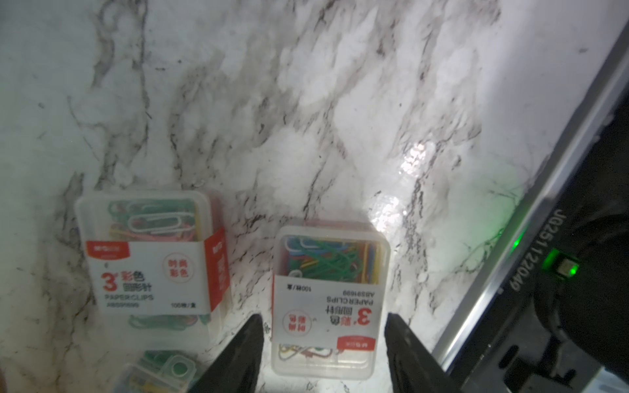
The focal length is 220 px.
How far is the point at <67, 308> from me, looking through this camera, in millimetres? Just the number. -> 120
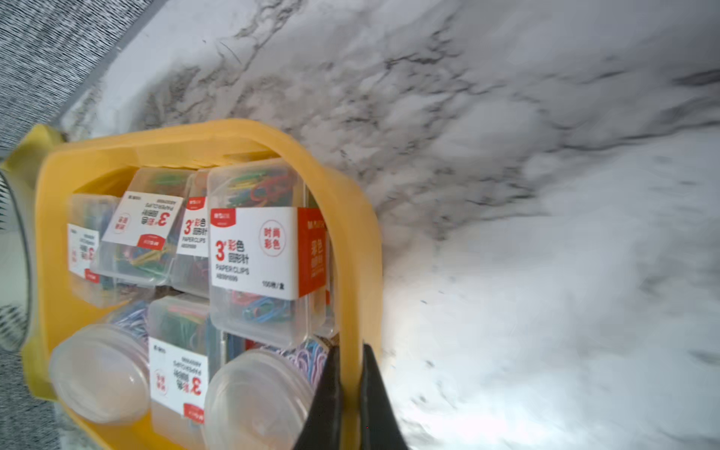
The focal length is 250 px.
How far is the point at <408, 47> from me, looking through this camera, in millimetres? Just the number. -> 133
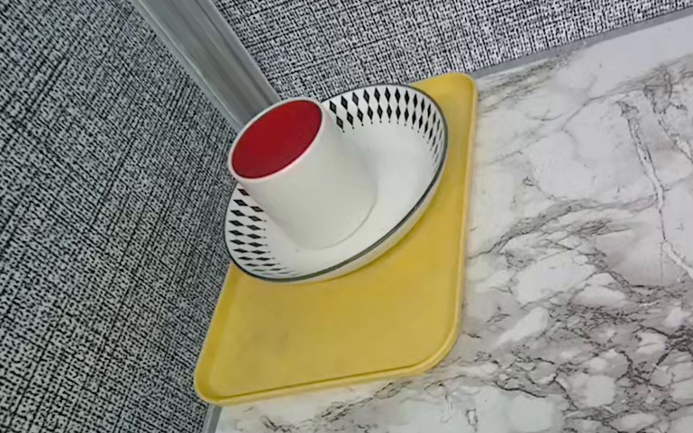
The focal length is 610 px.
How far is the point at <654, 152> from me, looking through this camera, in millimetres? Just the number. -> 420
